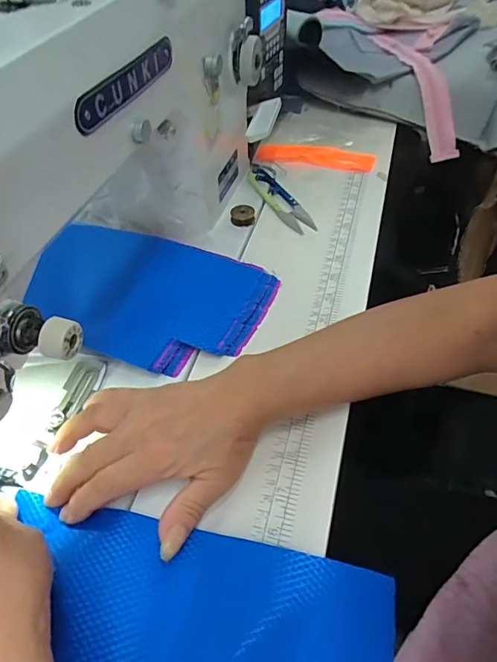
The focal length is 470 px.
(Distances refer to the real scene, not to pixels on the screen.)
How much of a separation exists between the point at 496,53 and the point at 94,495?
2.165ft

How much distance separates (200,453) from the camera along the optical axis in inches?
11.00

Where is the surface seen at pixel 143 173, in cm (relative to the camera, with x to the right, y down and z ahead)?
(-8.7, -13.0, 38.9)

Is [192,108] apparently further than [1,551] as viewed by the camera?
Yes

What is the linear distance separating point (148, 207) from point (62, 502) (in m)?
0.251

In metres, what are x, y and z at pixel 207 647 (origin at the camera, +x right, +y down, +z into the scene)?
(-0.020, 0.156, 0.231)

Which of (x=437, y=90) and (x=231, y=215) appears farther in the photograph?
(x=437, y=90)

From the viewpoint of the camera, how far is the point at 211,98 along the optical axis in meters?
0.401

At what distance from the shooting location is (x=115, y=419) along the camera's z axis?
0.296 meters

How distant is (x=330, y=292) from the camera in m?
0.409

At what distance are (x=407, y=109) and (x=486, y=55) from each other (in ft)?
0.400

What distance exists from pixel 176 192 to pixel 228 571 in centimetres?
30.7

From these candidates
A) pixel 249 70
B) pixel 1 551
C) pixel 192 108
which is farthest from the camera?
pixel 249 70

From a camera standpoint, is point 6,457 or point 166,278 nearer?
point 6,457

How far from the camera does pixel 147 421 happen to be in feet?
0.950

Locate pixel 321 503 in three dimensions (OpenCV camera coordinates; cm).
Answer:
(4.5, 10.6, 29.0)

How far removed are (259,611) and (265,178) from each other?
42.1 cm

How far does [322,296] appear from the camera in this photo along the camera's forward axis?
408 mm

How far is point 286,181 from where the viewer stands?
1.698 ft

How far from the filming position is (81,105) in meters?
0.246

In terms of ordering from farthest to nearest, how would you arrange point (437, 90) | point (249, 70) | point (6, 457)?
point (437, 90)
point (249, 70)
point (6, 457)

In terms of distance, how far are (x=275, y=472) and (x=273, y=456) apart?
1.2 cm

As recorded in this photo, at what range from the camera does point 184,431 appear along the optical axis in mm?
283
